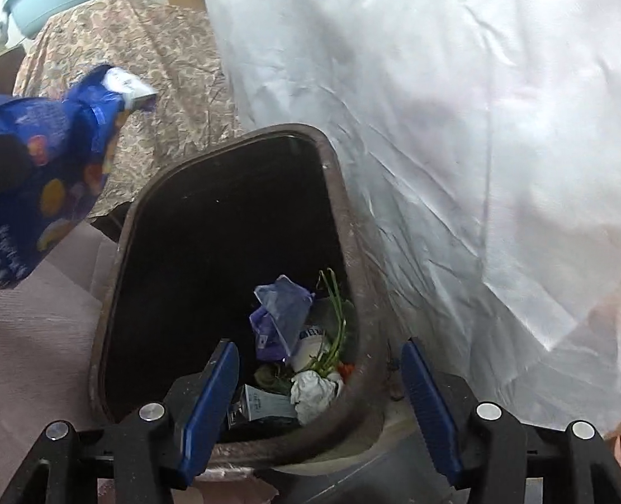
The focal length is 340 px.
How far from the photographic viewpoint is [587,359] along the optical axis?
143mm

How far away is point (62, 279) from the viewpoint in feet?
0.830

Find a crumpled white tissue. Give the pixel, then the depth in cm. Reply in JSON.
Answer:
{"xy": [313, 394], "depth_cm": 38.4}

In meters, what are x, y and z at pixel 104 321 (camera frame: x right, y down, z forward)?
(-0.166, 0.055, 0.238)

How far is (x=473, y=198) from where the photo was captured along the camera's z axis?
16.8 centimetres

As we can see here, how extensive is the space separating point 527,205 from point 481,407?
0.106 m

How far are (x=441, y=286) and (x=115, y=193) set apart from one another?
0.790 meters

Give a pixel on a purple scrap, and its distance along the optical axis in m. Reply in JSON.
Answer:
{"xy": [283, 315], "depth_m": 0.411}

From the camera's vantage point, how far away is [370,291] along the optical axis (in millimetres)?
193

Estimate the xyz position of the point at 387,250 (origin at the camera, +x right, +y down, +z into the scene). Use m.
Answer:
(0.074, -0.001, 0.325)

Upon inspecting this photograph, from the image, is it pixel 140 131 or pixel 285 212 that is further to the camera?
pixel 140 131

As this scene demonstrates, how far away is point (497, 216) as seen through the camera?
156 mm

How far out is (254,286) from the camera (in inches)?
18.47

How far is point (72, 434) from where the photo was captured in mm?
60

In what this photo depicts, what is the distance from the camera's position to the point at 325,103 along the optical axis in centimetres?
33.9

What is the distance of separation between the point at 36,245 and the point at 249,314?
1.353 ft

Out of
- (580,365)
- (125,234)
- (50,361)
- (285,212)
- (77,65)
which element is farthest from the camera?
(77,65)

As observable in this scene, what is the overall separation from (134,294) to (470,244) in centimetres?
27.2

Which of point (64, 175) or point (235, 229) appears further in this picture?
point (235, 229)
